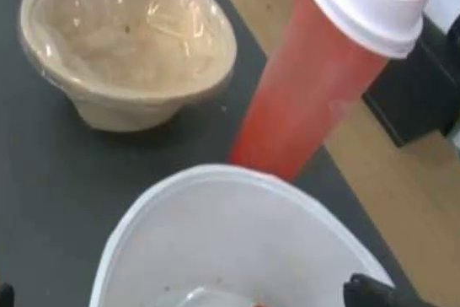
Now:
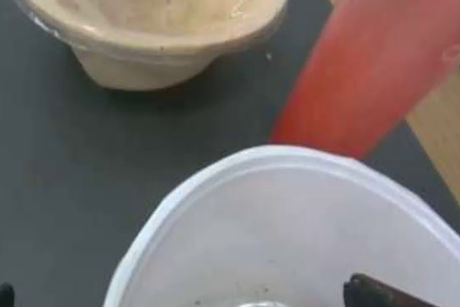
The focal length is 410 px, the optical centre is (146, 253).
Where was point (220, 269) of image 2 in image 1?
[183, 260]
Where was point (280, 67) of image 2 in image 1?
[232, 116]
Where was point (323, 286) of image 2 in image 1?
[263, 277]
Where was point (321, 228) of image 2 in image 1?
[254, 226]
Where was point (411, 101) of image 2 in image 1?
[315, 138]
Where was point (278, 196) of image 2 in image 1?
[221, 201]
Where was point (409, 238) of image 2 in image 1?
[315, 231]
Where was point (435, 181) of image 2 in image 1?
[355, 206]
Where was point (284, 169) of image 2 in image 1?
[224, 181]
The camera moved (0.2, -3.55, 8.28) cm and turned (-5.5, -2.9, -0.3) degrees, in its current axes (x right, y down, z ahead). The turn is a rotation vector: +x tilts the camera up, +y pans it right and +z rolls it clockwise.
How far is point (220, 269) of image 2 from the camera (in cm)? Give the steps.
In image 1: (183, 260)
Lens distortion: small
Corrected for the turn = (183, 260) rotated by (5.5, 2.9, 0.3) degrees = (204, 221)
Parallax in y = 221 − 269 = -48 px
Pixels from centre = 221 − 253 = -32 px
Depth = (focal length × move down − pixels from centre × move ahead) ÷ parallax = (410 × (-3.55) − (-32) × 8.28) ÷ (-48) = (-1455.5 − (-264.96)) ÷ (-48) = -1190.54 ÷ (-48) = 24.8 cm
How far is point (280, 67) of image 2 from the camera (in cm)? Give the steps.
In image 1: (232, 116)
Lens distortion: small, but non-square pixels can throw off triangulation
Depth ≈ 37.0 cm
